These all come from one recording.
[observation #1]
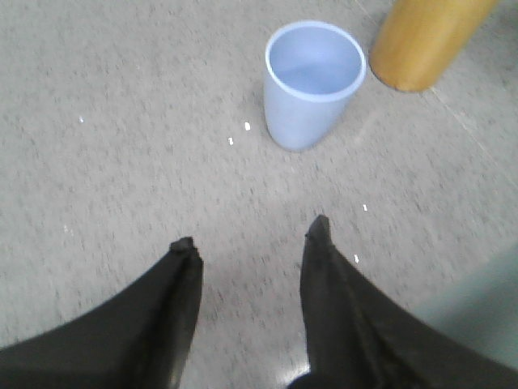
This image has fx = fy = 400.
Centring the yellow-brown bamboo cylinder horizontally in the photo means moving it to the left.
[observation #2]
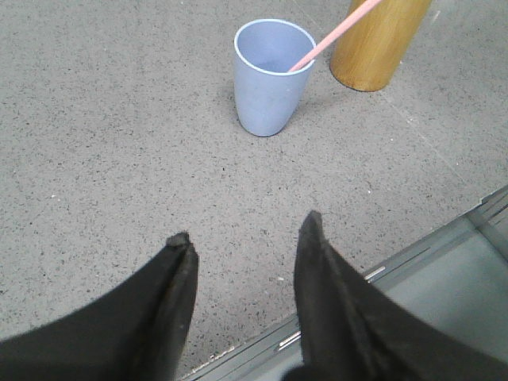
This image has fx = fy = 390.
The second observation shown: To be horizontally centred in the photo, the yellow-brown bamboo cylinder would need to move left.
